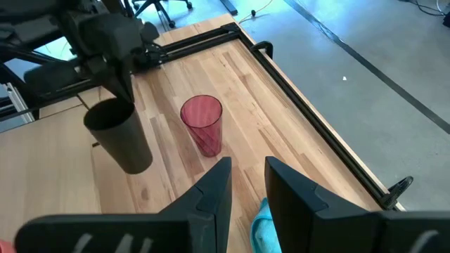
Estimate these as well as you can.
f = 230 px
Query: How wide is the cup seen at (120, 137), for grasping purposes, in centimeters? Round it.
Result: Something like 7 cm.
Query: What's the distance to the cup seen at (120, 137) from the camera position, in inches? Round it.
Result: It's roughly 14 in from the lens.
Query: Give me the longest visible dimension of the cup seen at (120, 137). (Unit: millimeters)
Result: Around 149 mm long.
